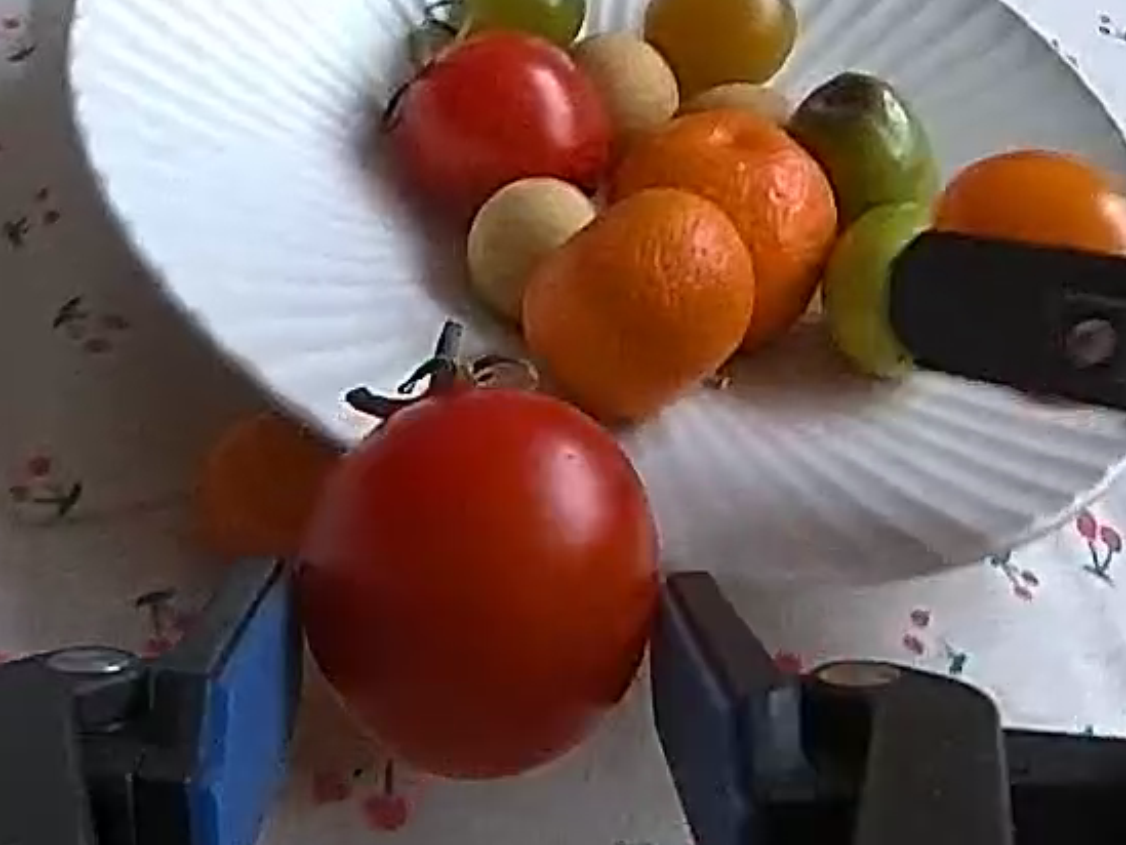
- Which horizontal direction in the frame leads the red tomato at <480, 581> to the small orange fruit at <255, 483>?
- Left
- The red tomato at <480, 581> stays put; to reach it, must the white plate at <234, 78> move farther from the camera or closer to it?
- Closer
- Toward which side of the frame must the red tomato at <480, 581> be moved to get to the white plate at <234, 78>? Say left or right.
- Left
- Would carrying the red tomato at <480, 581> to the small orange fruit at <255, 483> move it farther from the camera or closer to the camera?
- Farther
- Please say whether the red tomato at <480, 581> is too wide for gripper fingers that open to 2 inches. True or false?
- False
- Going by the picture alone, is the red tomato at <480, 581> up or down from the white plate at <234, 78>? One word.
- Down
